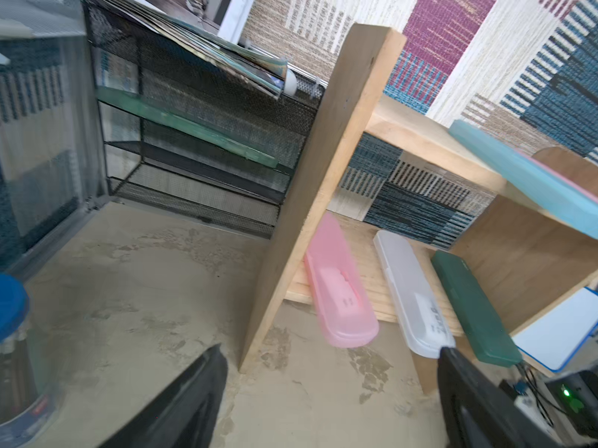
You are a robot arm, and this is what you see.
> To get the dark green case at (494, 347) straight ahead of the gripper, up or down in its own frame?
down
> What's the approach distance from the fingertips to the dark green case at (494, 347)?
about 18.0 cm
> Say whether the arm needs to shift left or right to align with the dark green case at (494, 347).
right
